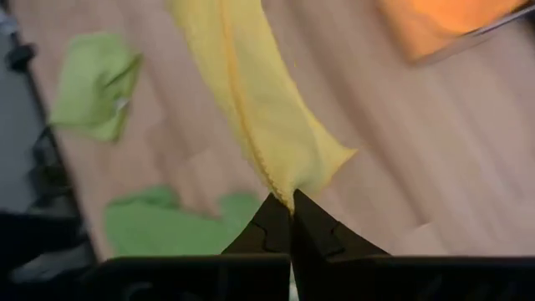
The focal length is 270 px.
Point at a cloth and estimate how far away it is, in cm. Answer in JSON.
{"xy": [101, 65], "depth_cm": 44.0}
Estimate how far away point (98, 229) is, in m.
0.435
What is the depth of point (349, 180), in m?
0.389
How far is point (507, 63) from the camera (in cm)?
37.6
